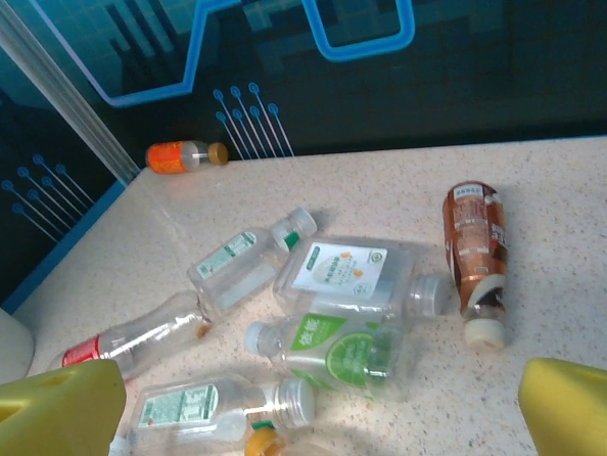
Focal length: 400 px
Q1. Can you measure the brown bottle @ [476, 252] to the green-label bottle @ [337, 355]?
A1. 15.6 cm

Q2. Range to the green-label bottle @ [337, 355]?
A2. 33.3 cm

Q3. What's the range from the camera to point [597, 116]?
A3. 46.9 cm

Q4. Need depth of point [363, 289] from the camera.
A4. 37.5 cm

